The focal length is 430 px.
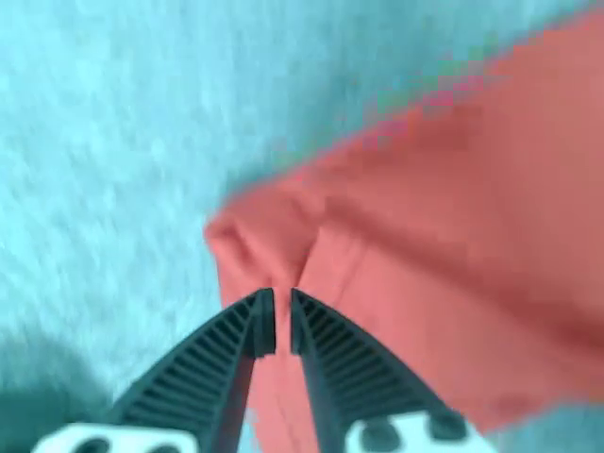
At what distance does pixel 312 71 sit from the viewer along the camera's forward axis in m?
0.178

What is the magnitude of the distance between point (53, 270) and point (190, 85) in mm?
115

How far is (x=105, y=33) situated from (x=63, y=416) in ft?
0.613

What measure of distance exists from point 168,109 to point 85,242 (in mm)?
77

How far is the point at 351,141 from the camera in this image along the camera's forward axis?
0.588ft

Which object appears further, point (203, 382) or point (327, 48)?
point (327, 48)

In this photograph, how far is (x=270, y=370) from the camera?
0.635 feet

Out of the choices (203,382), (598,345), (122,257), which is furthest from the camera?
(122,257)

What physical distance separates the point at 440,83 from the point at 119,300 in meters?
0.175

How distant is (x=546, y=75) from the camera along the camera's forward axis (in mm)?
163

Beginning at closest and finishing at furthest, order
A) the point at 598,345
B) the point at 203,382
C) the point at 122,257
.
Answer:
the point at 203,382, the point at 598,345, the point at 122,257

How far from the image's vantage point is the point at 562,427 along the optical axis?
0.589 feet

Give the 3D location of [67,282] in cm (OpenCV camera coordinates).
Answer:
(-11.6, 2.7, 21.2)

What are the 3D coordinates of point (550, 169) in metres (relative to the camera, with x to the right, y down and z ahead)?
(0.098, -0.023, 0.167)

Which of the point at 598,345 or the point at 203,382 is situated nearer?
the point at 203,382

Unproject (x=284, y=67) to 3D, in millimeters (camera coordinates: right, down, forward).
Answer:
(-7, -67, 180)

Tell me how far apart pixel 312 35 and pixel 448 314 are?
5.12 inches

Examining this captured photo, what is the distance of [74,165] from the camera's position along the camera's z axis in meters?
0.203

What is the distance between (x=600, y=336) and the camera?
0.561 ft

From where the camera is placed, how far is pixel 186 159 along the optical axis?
0.635 feet

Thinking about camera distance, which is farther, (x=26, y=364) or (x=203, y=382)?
(x=26, y=364)

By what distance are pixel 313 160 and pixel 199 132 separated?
2.09 inches

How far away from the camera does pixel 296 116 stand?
18.2 centimetres
